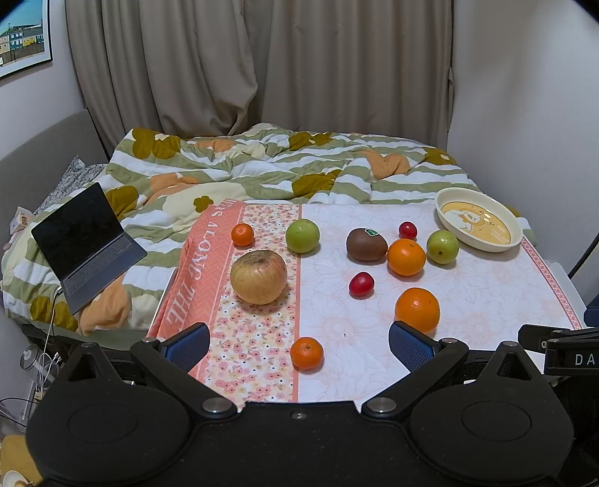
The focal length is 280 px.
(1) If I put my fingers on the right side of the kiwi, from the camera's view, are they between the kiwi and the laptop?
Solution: no
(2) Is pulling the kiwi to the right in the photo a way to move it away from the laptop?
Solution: yes
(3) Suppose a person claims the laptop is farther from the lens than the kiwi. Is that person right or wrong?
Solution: right
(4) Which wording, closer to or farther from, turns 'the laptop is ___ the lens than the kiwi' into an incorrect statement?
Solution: closer to
